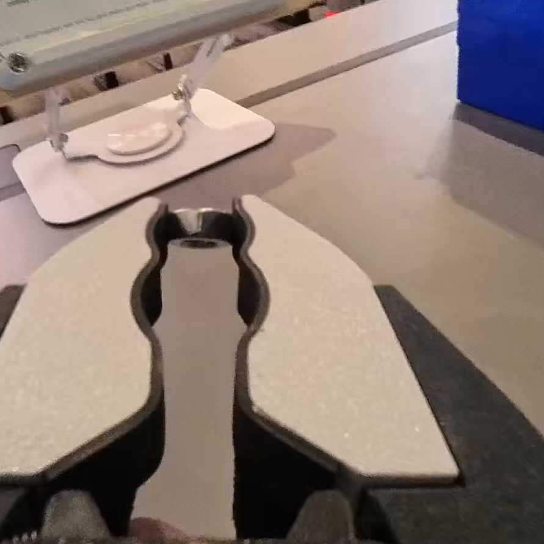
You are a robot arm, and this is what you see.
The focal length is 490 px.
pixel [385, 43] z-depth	0.604 meters
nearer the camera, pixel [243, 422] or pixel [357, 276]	pixel [243, 422]
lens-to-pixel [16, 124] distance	0.535 meters
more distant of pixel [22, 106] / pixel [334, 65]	pixel [22, 106]
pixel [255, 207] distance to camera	0.119 meters
